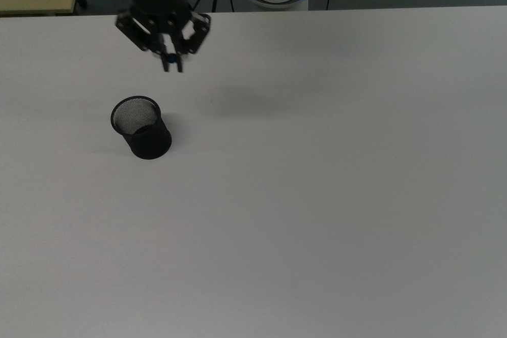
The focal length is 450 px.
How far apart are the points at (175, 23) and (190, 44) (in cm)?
4.2
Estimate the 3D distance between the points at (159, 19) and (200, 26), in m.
0.06
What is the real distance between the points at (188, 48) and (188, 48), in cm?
0.1
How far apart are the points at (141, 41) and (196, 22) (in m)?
0.09
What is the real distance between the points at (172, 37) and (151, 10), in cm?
6.6
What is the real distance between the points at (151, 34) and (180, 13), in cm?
5.7
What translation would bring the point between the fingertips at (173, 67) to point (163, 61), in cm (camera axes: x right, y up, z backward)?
-0.8, 0.3, 2.4
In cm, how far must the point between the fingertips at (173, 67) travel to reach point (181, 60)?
2.8
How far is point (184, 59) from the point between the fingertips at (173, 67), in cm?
3.2
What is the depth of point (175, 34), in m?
0.65
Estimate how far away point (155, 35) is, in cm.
64.9
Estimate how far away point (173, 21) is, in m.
0.63
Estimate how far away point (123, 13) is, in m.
0.63
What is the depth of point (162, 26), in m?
0.64
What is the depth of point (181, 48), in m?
0.68
